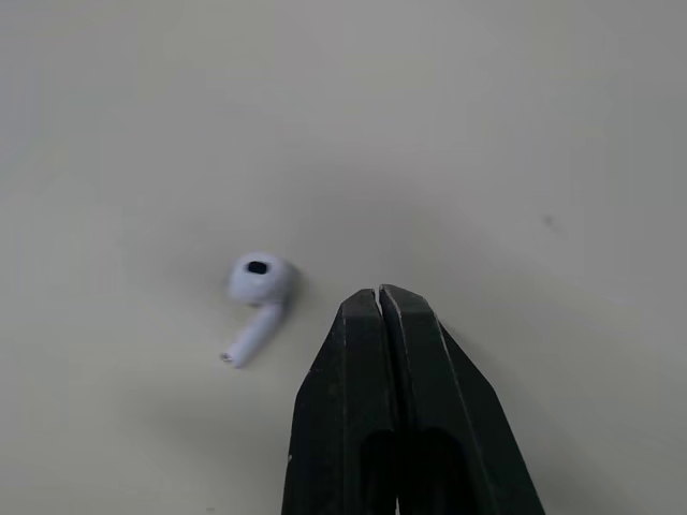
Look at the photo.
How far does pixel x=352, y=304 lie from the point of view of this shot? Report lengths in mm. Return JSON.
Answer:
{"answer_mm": 82}
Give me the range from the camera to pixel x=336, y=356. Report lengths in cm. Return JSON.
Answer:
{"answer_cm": 6.7}
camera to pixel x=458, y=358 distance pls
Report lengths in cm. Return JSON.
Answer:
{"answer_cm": 6.7}
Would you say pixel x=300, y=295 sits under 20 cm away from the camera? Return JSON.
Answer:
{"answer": true}
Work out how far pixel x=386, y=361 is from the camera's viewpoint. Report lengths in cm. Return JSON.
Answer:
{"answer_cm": 6.7}
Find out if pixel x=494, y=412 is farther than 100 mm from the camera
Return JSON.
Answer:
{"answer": false}
